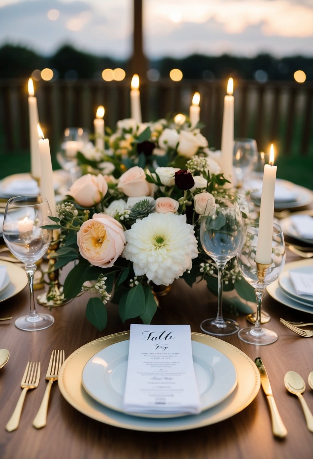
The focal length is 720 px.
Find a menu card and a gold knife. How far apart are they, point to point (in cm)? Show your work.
Menu card: at (161, 370), depth ≈ 116.9 cm
Gold knife: at (272, 404), depth ≈ 112.3 cm
Difference in the image plane ≈ 17.7 cm
Depth difference = 116.9 − 112.3 = 4.6 cm
Distance = √(difference in the image plane² + depth difference²) = √(17.7² + 4.6²) = 18.3 cm
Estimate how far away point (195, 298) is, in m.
1.515
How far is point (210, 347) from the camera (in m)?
1.233
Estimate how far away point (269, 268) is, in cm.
131.2
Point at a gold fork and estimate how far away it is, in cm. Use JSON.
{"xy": [51, 378], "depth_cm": 118.6}
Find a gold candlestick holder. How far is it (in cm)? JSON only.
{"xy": [54, 281], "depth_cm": 153.9}
